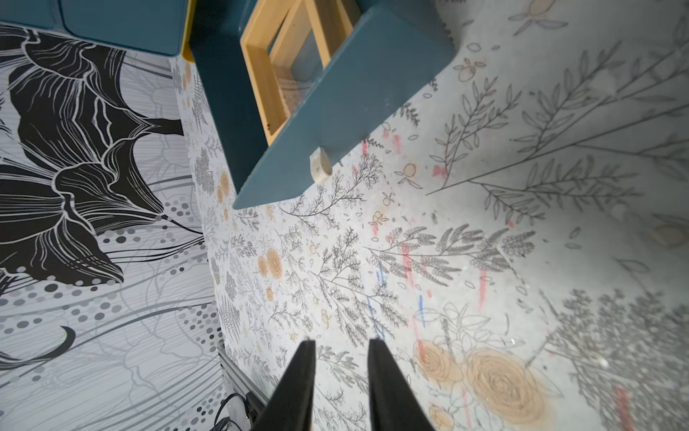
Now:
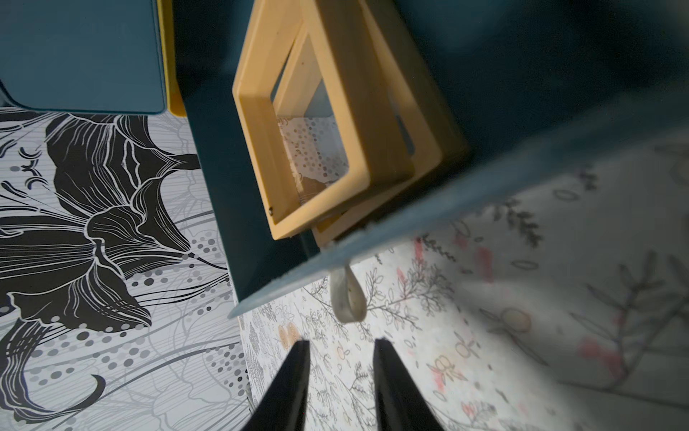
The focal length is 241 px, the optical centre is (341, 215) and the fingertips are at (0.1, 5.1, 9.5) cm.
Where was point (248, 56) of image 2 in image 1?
[260, 10]
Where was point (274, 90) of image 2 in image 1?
[271, 45]
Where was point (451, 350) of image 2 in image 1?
[381, 205]
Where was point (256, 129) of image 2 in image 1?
[260, 72]
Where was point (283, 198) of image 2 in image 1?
[276, 120]
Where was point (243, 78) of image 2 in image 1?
[251, 30]
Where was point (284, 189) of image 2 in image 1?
[277, 114]
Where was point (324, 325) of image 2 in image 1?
[300, 234]
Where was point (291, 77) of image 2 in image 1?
[285, 36]
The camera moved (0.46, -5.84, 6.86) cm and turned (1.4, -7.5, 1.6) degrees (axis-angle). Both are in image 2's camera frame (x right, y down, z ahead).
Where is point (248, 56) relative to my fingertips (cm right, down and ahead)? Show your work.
In image 1: (260, 10)
Lens distortion: small
With the camera's turn undone = (260, 10) rotated by (-1.4, 7.5, -1.6) degrees = (290, 29)
Disparity in x = 290 - 248 = 42 px
Pixels from centre = 290 - 341 = -51 px
Depth = (focal length * move right - pixels from centre * move ahead) / disparity = (241 * 0.46 - (-51) * 6.86) / 42 = (110.86 - (-349.86)) / 42 = 460.72 / 42 = 11.0 cm
Right of the camera: about -4.2 cm
Down from the camera: about -6.8 cm
From the fingertips = (right, down, depth) - fingertips = (-4.2, -6.8, 11.0) - (0.1, 5.1, 9.5) = (-4.3, -11.9, 1.5) cm
Between the fingers? no
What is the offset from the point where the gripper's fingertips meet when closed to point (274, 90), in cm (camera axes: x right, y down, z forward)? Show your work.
In image 1: (271, 45)
Lens distortion: small, but non-square pixels can throw off triangulation
Depth: about 14.8 cm
Right of the camera: about -4.1 cm
Down from the camera: about -7.1 cm
From the fingertips = (right, down, depth) - fingertips = (-4.1, -7.1, 14.8) - (0.1, 5.1, 9.5) = (-4.2, -12.2, 5.3) cm
Between the fingers? no
